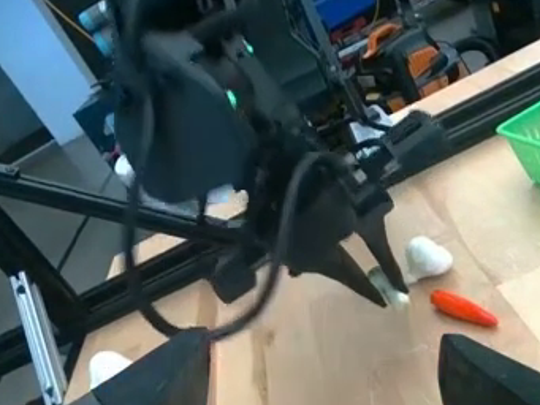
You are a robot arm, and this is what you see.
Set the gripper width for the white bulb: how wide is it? approx. 1.3 in
